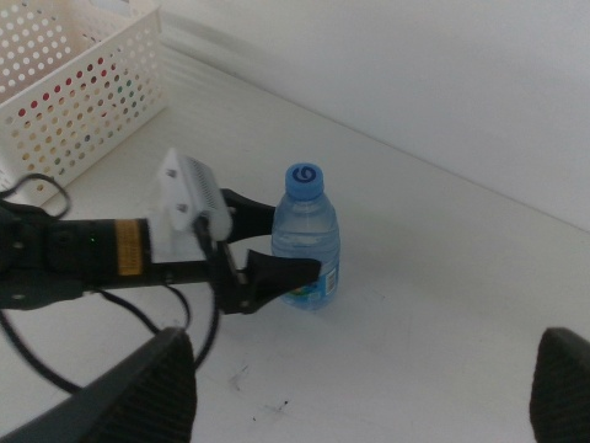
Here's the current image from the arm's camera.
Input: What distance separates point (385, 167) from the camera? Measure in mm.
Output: 706mm
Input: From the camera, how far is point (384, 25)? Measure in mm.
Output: 615mm
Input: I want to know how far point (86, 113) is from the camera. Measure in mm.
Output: 648mm
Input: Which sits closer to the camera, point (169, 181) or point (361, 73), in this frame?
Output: point (169, 181)
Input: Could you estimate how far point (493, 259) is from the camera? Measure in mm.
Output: 614mm
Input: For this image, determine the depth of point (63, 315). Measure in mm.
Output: 567mm
